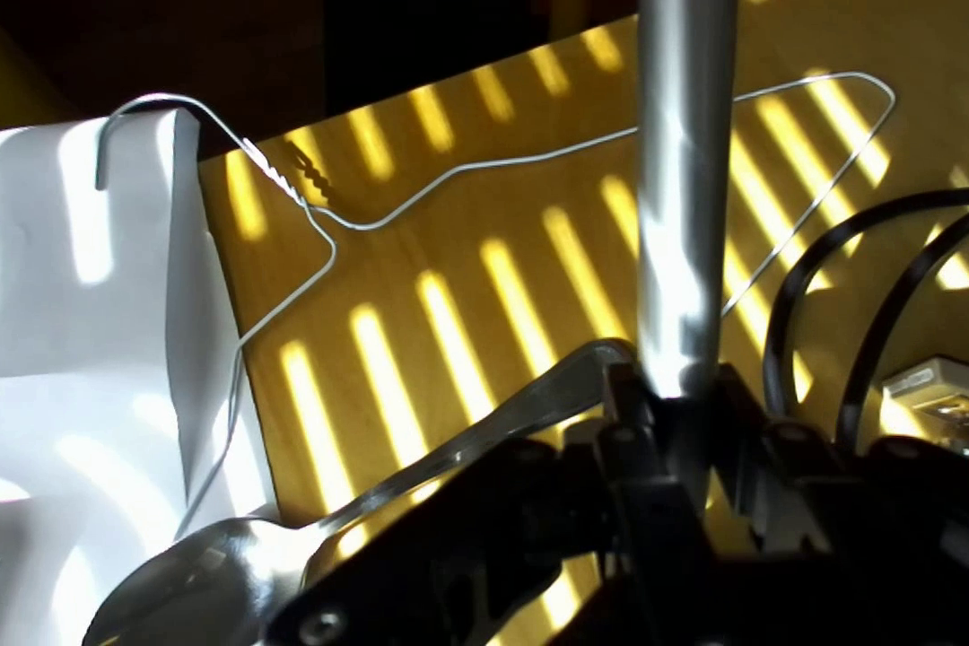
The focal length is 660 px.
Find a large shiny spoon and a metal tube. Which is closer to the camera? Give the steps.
Large shiny spoon: at (202, 597), depth ≈ 20.5 cm
Metal tube: at (688, 28), depth ≈ 11.6 cm
Depths: 11.6 < 20.5
Closer to the camera: metal tube
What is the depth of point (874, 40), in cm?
31.4
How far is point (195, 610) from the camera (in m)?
0.20
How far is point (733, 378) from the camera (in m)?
0.16
